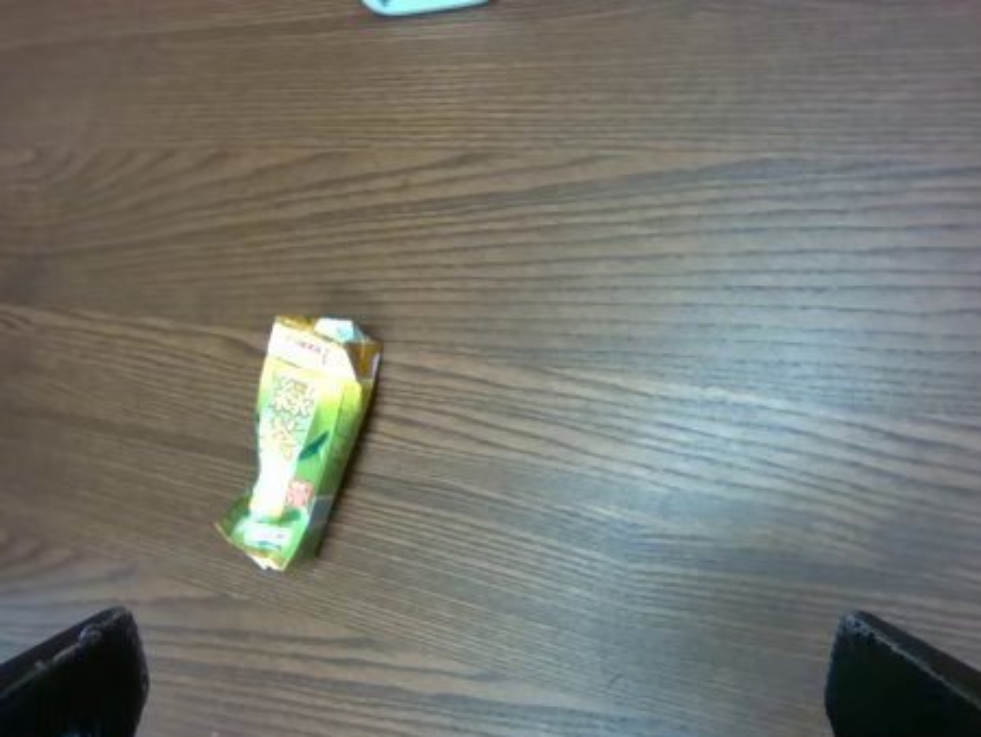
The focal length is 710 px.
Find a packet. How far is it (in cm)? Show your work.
Location: (321, 356)
Endpoints: (265, 568), (334, 318)
Size in pixels = √((334 - 265)² + (568 - 318)²) = 259 px
Physical size ≈ 14.1 cm
Depth = focal length × physical size / size in pixels = 710 × 14.1 / 259 = 38.7 cm
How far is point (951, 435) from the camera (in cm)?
31.3
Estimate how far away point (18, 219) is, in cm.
54.2
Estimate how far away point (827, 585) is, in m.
0.322
